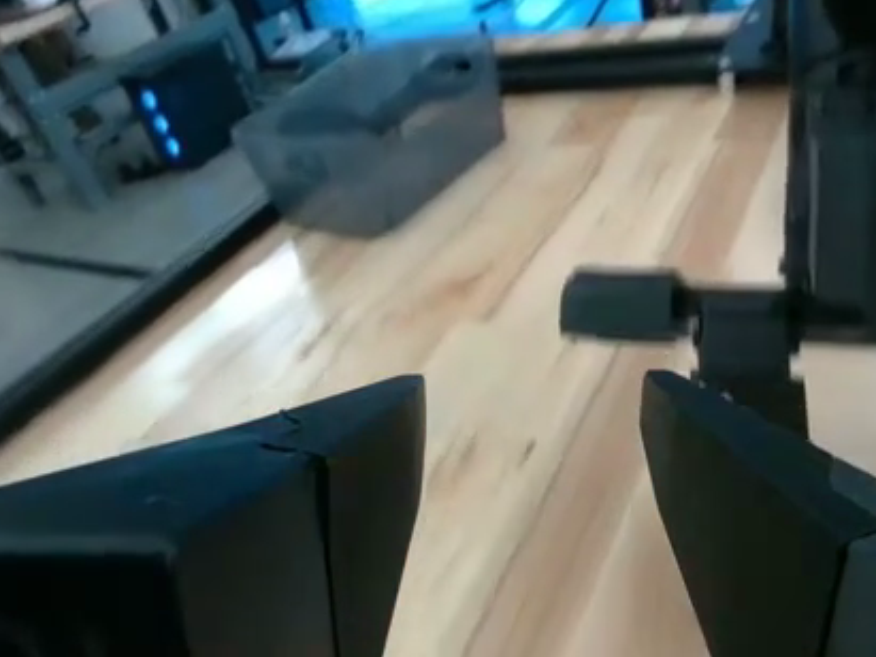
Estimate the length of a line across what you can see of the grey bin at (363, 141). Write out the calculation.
Real size: about 21.1 cm
Edges: (275, 202), (496, 60)
Size in pixels = sqrt((496 - 275)^2 + (202 - 60)^2) = 263 px
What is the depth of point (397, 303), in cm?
43.0
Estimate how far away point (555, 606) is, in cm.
24.5
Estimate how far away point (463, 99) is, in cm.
53.8
